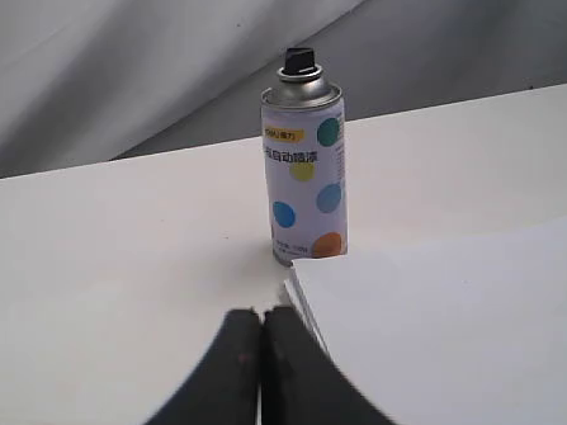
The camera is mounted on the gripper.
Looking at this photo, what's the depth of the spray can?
~17.2 inches

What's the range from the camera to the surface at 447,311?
~16.5 inches

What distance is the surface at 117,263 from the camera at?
~20.1 inches

